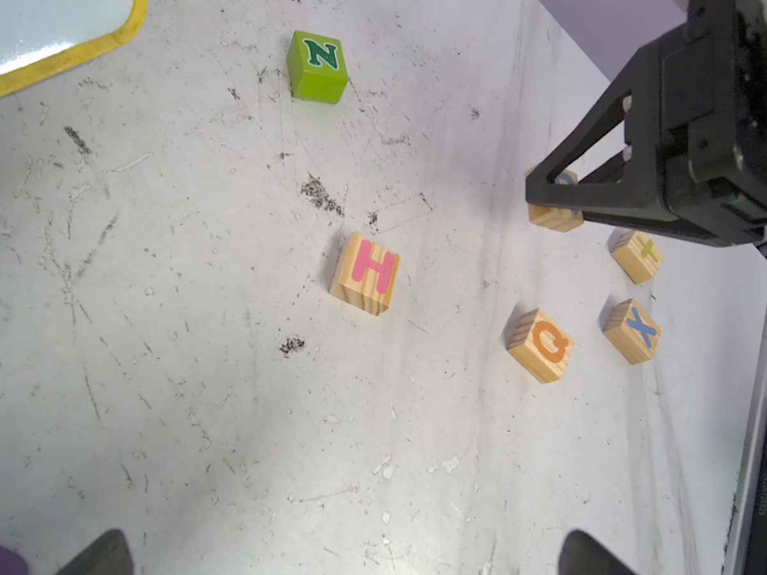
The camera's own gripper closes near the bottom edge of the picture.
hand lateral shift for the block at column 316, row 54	left by 2 centimeters
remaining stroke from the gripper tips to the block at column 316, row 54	22 centimeters
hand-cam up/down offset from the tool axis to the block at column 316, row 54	up by 10 centimeters
